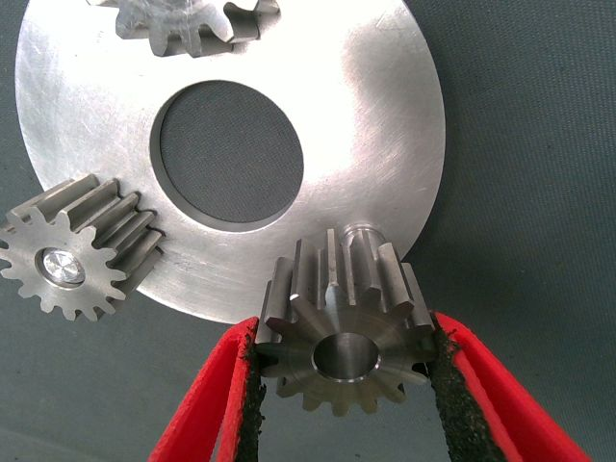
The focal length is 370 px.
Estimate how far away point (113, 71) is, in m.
0.108
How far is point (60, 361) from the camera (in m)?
0.182
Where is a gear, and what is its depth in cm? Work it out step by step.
Position in the image: (80, 249)
Opposite edges: (30, 297), (119, 196)
Span in pixels = √((119 - 30)² + (297 - 196)²) = 135 px
True span ≈ 4.1 cm
Depth = focal length · true span / span in pixels = 370 · 4.1 / 135 = 11.2 cm
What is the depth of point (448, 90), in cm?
11.0
